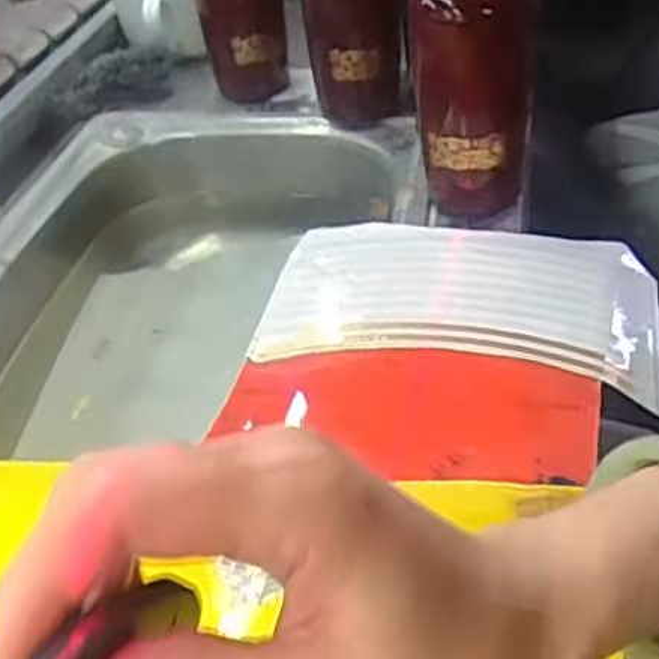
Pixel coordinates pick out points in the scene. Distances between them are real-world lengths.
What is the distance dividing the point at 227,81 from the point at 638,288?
477 millimetres

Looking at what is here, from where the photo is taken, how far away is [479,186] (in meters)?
0.665

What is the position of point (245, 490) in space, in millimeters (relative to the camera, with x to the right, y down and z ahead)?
(-17, 33, 181)

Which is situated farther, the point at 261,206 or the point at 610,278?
the point at 261,206

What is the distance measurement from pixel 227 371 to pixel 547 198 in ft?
2.036

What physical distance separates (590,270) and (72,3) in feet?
2.356

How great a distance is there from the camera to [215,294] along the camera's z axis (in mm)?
757

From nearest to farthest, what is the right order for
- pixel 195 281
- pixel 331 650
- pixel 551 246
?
1. pixel 331 650
2. pixel 551 246
3. pixel 195 281

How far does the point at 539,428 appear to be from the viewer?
1.569 feet

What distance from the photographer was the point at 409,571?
0.190m

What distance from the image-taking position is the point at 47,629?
16.8 centimetres

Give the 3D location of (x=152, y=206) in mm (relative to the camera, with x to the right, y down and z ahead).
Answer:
(-165, -115, 818)

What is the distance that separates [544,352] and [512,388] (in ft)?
0.117

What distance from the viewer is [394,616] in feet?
0.613

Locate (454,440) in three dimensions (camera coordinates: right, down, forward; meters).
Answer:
(0.068, 0.061, 0.473)

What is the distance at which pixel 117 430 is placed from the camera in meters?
0.677

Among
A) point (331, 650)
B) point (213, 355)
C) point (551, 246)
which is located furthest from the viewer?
point (213, 355)

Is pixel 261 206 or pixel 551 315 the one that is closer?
pixel 551 315

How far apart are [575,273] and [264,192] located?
336 mm

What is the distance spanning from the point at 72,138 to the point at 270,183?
0.190 meters

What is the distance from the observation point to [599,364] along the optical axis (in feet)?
1.688

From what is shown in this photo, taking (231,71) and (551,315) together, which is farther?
(231,71)

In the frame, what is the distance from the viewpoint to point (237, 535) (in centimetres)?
18.0
